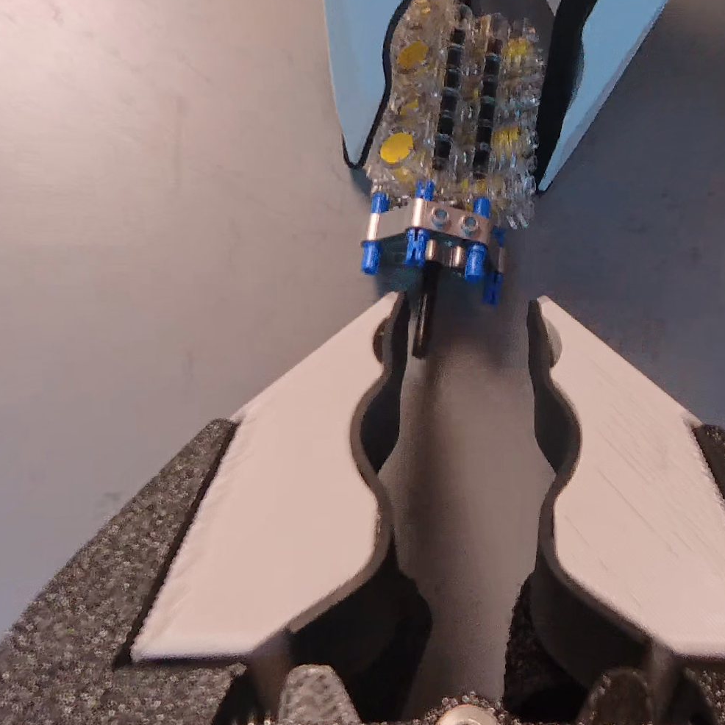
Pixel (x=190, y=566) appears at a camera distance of eight centimetres.
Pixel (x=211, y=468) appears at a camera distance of nine centimetres.
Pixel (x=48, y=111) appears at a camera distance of seventeen centimetres.
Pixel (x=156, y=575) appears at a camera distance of eight centimetres.
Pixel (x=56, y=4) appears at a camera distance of eighteen centimetres.
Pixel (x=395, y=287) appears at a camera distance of seventeen centimetres.
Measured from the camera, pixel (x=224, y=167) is eighteen centimetres away.
